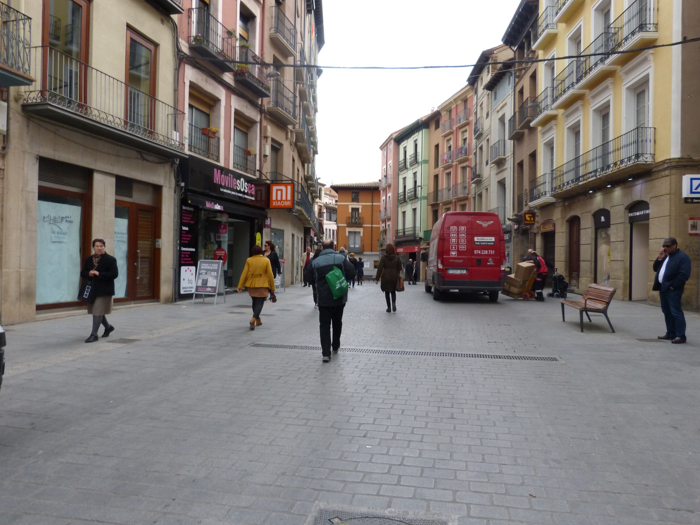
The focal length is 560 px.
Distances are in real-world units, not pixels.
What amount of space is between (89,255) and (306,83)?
72.8 ft

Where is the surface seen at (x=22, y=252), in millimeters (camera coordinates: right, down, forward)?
(-6130, -183, 10474)

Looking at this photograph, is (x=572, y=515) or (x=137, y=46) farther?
(x=137, y=46)

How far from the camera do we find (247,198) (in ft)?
68.0

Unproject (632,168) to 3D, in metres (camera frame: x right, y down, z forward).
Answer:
(8.55, -2.85, 16.93)

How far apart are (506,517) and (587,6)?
77.5ft

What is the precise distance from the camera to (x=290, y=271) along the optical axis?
94.3 ft

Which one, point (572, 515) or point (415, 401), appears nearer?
point (572, 515)

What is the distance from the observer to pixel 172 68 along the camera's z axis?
51.2 feet

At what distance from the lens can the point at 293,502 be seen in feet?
10.3

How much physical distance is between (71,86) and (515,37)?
1053 inches

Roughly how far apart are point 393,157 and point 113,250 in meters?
55.3

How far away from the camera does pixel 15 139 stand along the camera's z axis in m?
10.2

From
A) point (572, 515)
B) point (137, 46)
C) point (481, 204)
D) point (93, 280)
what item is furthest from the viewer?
point (481, 204)

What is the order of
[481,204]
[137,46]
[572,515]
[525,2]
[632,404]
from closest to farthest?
[572,515] < [632,404] < [137,46] < [525,2] < [481,204]

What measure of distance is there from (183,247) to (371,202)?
207 feet

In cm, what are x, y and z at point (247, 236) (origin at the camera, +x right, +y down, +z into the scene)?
(-400, -101, 2187)

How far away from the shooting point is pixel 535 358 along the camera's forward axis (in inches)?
302

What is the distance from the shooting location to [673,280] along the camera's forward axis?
9122mm

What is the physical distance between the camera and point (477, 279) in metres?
17.3

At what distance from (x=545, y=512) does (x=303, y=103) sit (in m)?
30.7

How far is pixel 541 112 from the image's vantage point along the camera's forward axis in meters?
26.1

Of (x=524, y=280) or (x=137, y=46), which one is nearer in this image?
(x=137, y=46)
